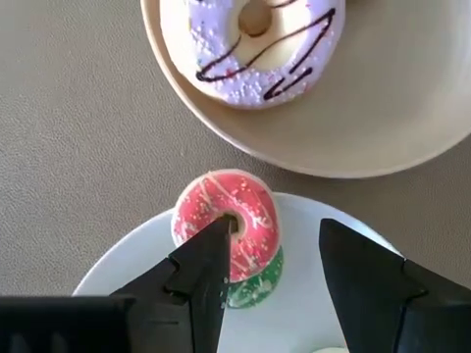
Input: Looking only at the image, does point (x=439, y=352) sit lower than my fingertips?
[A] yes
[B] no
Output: [A]
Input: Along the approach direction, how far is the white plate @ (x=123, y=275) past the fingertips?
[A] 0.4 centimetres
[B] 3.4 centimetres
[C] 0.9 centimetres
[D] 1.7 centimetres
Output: [B]
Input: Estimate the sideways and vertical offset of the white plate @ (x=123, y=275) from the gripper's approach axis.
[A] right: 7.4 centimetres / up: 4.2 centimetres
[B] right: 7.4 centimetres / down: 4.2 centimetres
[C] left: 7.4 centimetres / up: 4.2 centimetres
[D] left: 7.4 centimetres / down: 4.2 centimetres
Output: [D]
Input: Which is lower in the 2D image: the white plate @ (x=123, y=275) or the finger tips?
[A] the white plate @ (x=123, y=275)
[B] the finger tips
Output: [A]
